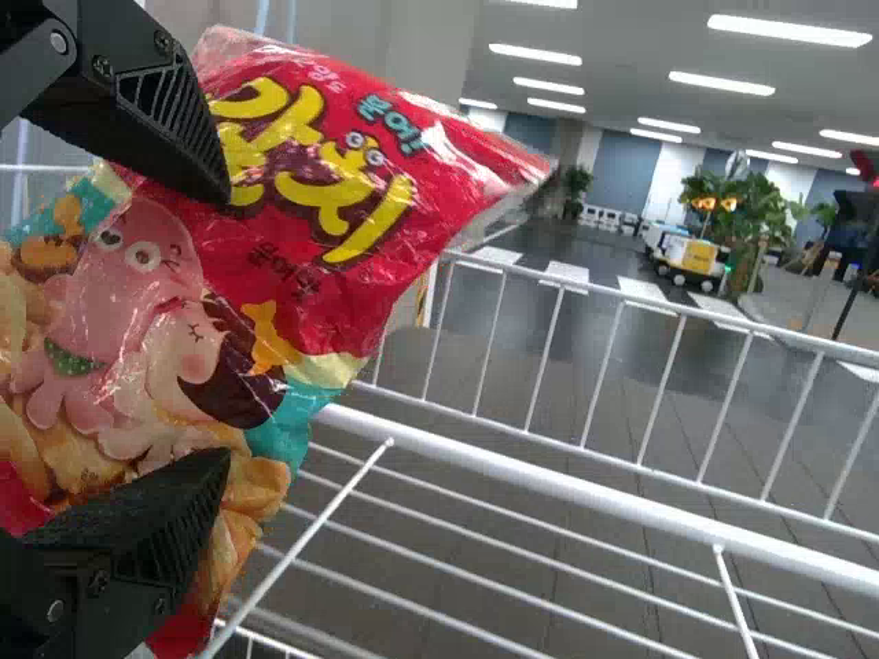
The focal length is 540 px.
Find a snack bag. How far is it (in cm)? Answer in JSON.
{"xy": [175, 326], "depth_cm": 17.5}
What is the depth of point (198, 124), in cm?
15.4
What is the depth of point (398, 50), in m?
1.327
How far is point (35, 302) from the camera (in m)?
0.181
